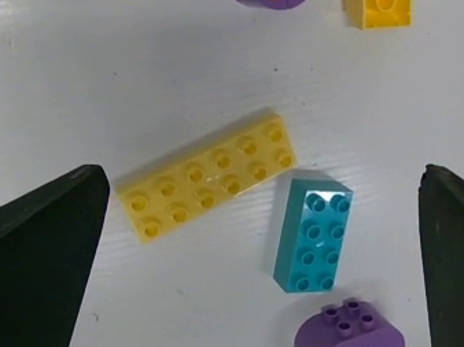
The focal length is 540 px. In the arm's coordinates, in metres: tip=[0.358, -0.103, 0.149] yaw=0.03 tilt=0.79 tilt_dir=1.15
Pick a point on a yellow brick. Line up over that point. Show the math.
Yellow brick: at (246, 157)
Going straight down, the gripper lands at: (146, 106)
Error right in the image ~ 0.050 m
Error up in the image ~ -0.030 m
Image right, in the arm's axes = (cos(yaw), sin(yaw)) = (cos(0.03), sin(0.03)) = (1.000, 0.030)
Image up, in the arm's axes = (-sin(yaw), cos(yaw)) = (-0.030, 1.000)
Move = error right * image right + error up * image up = 0.050 * (1.000, 0.030) + (-0.030) * (-0.030, 1.000) = (0.051, -0.028) m
Target = tip + move = (0.358, -0.103) + (0.051, -0.028) = (0.409, -0.131) m
Distance to move = sqrt(0.051**2 + (-0.028)**2) = 0.058 m
Lined up before moving (within 0.02 m)? 0.058 >= 0.02, so no
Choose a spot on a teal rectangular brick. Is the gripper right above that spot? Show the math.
Teal rectangular brick: at (319, 203)
Going straight down, the gripper lands at: (146, 106)
Error right in the image ~ 0.090 m
Error up in the image ~ -0.058 m
Image right, in the arm's axes = (cos(yaw), sin(yaw)) = (cos(0.03), sin(0.03)) = (1.000, 0.030)
Image up, in the arm's axes = (-sin(yaw), cos(yaw)) = (-0.030, 1.000)
Move = error right * image right + error up * image up = 0.090 * (1.000, 0.030) + (-0.058) * (-0.030, 1.000) = (0.092, -0.055) m
Target = tip + move = (0.358, -0.103) + (0.092, -0.055) = (0.450, -0.158) m
Distance to move = sqrt(0.092**2 + (-0.055)**2) = 0.107 m
Lined up (within 0.02 m)? 0.107 >= 0.02, so no
